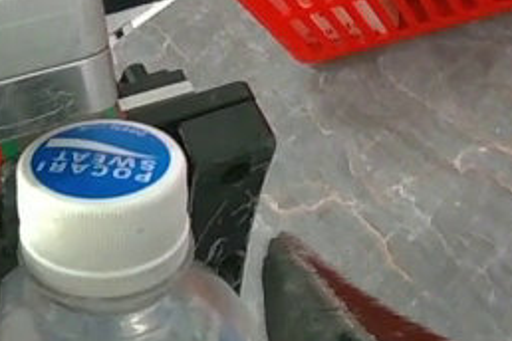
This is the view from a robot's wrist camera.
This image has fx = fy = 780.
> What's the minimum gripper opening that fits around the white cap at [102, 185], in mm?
roughly 29 mm
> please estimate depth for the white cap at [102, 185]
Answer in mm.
roughly 127 mm
